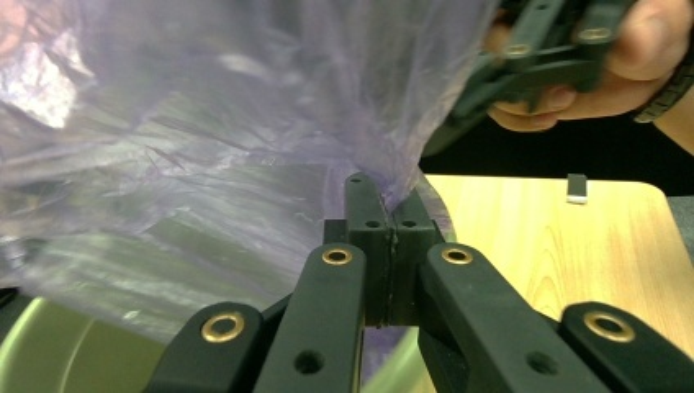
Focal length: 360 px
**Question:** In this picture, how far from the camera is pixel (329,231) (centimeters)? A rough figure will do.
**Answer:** roughly 10 cm

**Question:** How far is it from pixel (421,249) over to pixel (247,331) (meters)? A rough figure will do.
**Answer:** roughly 0.05 m

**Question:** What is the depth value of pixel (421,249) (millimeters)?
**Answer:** roughly 87 mm

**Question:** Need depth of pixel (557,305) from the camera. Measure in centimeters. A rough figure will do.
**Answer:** roughly 33 cm

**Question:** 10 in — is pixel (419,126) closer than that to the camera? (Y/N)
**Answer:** Y

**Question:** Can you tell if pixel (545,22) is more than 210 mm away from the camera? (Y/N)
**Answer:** N

